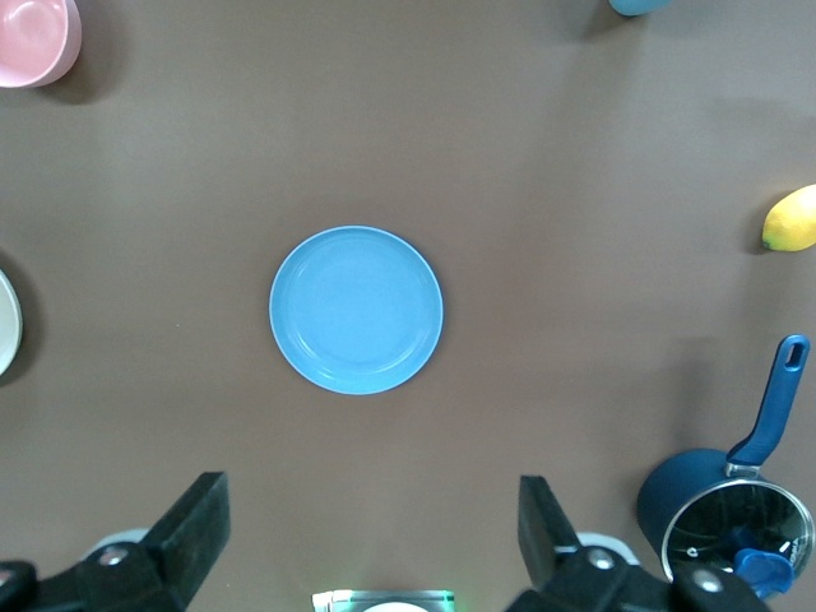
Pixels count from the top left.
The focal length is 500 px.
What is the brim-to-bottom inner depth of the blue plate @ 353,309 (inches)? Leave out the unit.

0.4

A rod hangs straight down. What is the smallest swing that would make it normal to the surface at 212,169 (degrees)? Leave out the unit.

0

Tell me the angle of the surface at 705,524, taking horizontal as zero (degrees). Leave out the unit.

7

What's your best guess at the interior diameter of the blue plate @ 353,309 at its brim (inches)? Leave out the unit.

7.3

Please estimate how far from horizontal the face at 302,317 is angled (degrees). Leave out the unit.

8

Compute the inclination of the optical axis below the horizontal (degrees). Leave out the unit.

78

